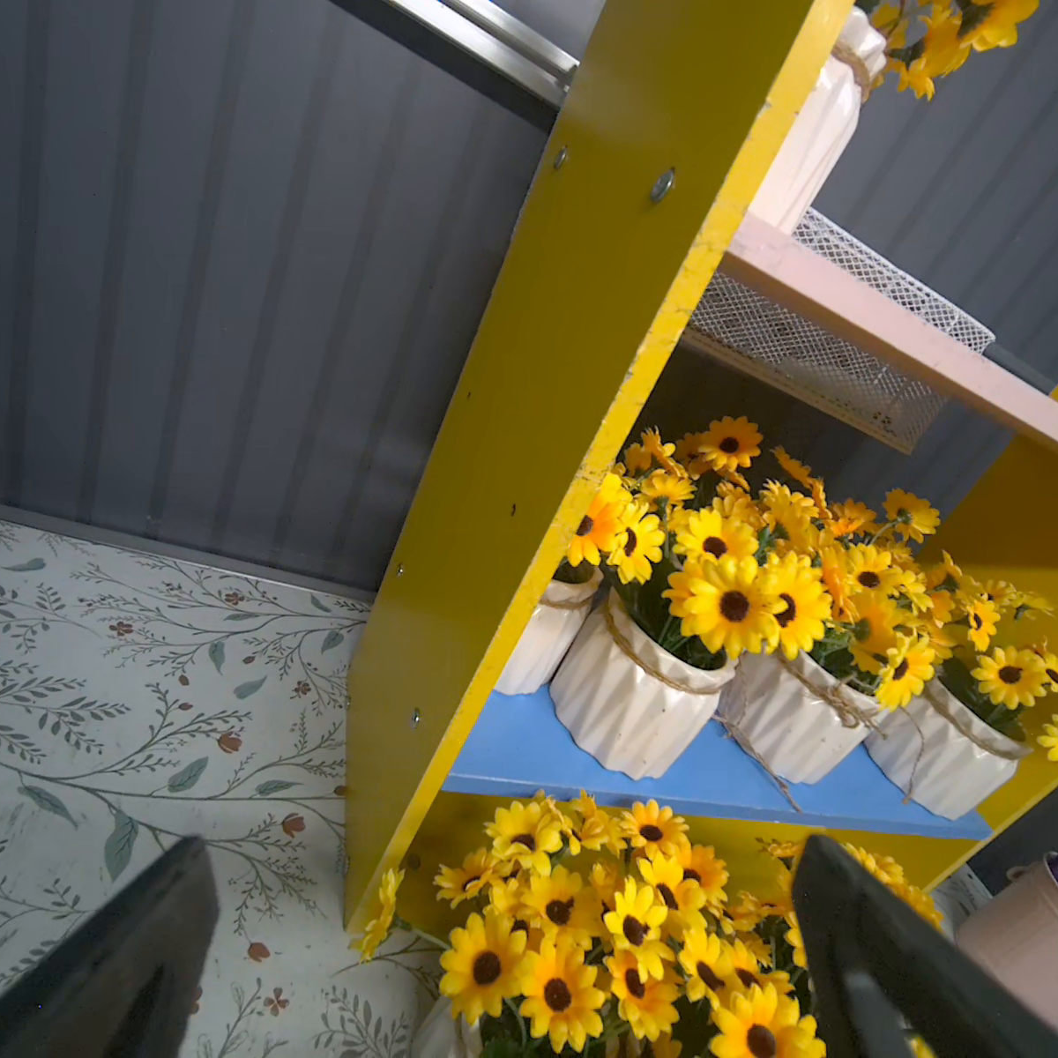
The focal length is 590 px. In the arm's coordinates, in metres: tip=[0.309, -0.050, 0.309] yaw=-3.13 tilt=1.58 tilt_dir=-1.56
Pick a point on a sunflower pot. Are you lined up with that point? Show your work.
Sunflower pot: pixel (634, 699)
Where the gripper would land if lowered straight down: below the image
Gap right in the image ≈ 0.125 m
Gap up in the image ≈ 0.195 m
Image right, in the arm's axes = (cos(yaw), sin(yaw)) = (cos(-3.13), sin(-3.13)) = (-1.000, -0.012)
Image up, in the arm's axes = (-sin(yaw), cos(yaw)) = (0.012, -1.000)
Move = gap right * image right + gap up * image up = 0.125 * (-1.000, -0.012) + 0.195 * (0.012, -1.000) = (-0.123, -0.197) m
Goal = tip + move = (0.309, -0.050) + (-0.123, -0.197) = (0.186, -0.247) m
Distance to move = sqrt((-0.123)^2 + (-0.197)^2) = 0.232 m
Lined up (within 0.02 m)? 0.232 >= 0.02, so no
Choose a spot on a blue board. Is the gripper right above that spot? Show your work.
Blue board: pixel (522, 755)
Where the gripper would land if lowered straight down: below the image
Gap right in the image ≈ 0.078 m
Gap up in the image ≈ 0.182 m
Image right, in the arm's axes = (cos(yaw), sin(yaw)) = (cos(-3.13), sin(-3.13)) = (-1.000, -0.012)
Image up, in the arm's axes = (-sin(yaw), cos(yaw)) = (0.012, -1.000)
Move = gap right * image right + gap up * image up = 0.078 * (-1.000, -0.012) + 0.182 * (0.012, -1.000) = (-0.076, -0.183) m
Goal = tip + move = (0.309, -0.050) + (-0.076, -0.183) = (0.233, -0.233) m
Distance to move = sqrt((-0.076)^2 + (-0.183)^2) = 0.198 m
Lined up (within 0.02 m)? 0.198 >= 0.02, so no
